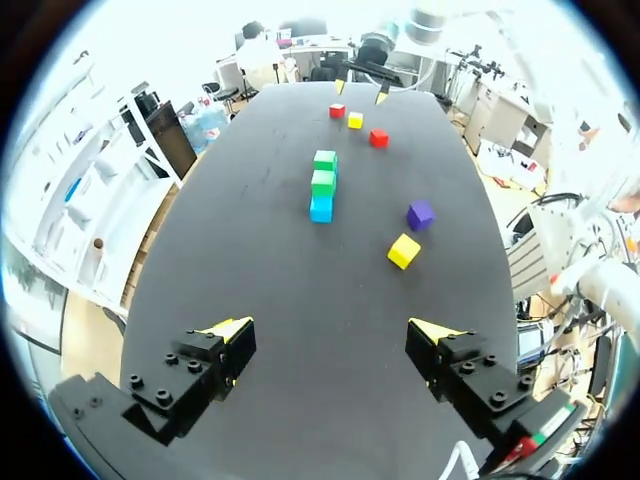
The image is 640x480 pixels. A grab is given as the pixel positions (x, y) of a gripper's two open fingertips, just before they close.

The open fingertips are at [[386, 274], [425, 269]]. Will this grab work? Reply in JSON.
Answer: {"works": false, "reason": "slips"}

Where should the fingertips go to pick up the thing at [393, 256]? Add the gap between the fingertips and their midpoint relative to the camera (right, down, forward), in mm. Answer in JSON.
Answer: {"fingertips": [[387, 243], [416, 266]], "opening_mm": 53, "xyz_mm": [103, 14, 288]}

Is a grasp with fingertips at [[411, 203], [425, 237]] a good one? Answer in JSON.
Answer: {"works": true}

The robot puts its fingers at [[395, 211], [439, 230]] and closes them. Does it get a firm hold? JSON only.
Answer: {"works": true}

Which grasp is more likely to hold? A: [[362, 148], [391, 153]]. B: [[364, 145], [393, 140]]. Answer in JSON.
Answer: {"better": "B", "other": "misses"}

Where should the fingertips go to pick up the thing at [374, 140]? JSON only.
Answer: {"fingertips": [[364, 139], [392, 144]]}

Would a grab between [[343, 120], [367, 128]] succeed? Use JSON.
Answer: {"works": true}

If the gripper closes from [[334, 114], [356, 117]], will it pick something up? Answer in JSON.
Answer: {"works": false, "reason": "misses"}

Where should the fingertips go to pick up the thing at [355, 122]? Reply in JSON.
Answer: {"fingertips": [[345, 122], [365, 124]]}

